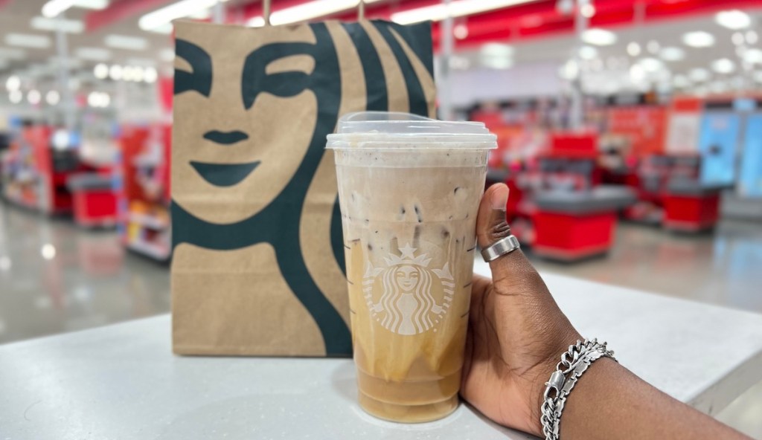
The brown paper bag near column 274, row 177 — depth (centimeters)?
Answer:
50.2 centimeters
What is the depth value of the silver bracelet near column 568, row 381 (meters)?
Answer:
0.394 meters
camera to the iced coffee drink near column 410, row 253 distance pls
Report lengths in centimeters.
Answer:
39.4 centimeters
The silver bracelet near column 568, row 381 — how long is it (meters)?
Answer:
0.062 meters
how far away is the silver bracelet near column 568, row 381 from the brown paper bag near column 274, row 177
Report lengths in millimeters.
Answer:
250 millimeters
